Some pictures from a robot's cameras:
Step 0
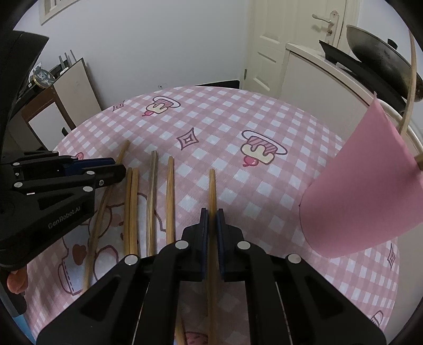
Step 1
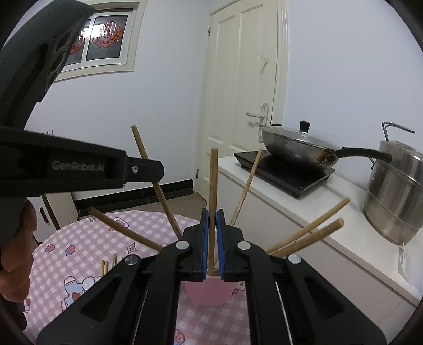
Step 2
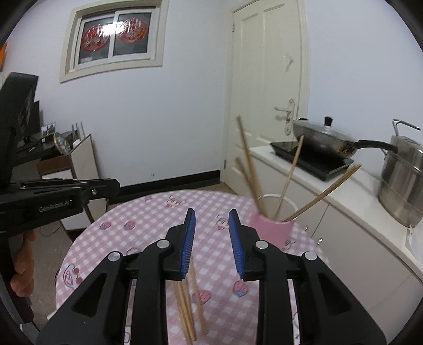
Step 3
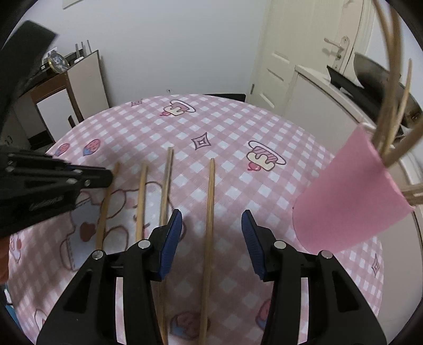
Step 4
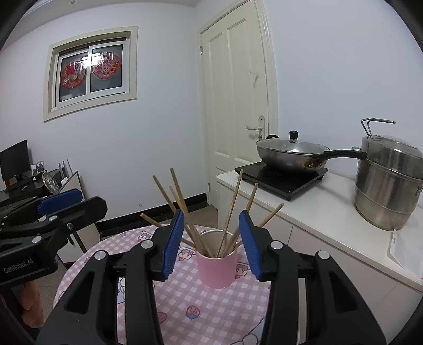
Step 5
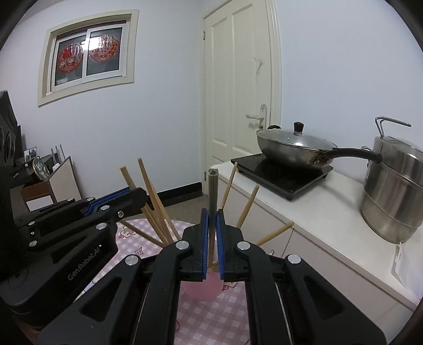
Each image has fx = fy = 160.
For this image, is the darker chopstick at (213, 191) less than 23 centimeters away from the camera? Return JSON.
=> {"value": true}
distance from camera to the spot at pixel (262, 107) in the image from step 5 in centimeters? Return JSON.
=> {"value_cm": 92.6}
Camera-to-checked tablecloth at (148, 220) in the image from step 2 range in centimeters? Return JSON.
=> {"value_cm": 36.3}
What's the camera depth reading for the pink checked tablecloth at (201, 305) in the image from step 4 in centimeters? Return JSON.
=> {"value_cm": 24.3}
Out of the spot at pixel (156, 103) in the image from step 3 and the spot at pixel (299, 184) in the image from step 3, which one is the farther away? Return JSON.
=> {"value": "spot at pixel (156, 103) in the image from step 3"}
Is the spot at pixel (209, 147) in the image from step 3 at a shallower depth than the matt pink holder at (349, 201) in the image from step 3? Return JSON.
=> {"value": false}
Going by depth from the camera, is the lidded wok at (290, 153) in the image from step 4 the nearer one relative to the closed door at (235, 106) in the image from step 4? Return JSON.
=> {"value": true}
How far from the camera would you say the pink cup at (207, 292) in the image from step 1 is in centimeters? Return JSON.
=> {"value_cm": 16.8}
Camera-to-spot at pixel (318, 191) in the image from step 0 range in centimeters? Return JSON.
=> {"value_cm": 10.4}
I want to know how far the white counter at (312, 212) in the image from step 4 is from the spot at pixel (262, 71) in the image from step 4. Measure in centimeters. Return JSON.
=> {"value_cm": 92.1}
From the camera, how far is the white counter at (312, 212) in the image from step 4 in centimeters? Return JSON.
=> {"value_cm": 39.9}
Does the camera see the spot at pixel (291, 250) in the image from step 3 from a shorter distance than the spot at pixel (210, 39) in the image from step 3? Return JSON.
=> {"value": true}
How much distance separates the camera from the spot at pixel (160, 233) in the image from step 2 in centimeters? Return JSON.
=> {"value_cm": 33.1}
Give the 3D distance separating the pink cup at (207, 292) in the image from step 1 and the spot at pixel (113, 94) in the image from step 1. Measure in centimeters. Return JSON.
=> {"value_cm": 153.3}
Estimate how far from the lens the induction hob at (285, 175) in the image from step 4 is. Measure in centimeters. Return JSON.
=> {"value_cm": 58.0}
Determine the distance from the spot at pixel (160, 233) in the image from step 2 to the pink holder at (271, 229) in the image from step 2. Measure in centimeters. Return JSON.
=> {"value_cm": 23.0}
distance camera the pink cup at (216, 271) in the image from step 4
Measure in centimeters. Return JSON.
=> {"value_cm": 25.9}
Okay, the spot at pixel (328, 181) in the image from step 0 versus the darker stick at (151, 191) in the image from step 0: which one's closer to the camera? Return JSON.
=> {"value": "spot at pixel (328, 181) in the image from step 0"}
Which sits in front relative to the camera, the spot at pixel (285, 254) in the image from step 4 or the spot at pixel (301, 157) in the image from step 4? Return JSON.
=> {"value": "spot at pixel (285, 254) in the image from step 4"}
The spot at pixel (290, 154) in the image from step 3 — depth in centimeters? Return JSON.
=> {"value_cm": 20.3}
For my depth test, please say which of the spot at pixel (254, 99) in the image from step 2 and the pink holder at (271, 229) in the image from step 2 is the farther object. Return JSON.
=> {"value": "spot at pixel (254, 99) in the image from step 2"}
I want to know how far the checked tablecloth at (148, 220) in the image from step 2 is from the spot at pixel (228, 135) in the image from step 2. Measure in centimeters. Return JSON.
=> {"value_cm": 148.6}
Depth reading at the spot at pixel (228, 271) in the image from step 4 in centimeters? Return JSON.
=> {"value_cm": 26.7}
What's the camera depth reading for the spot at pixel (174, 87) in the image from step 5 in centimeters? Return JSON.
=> {"value_cm": 142.0}
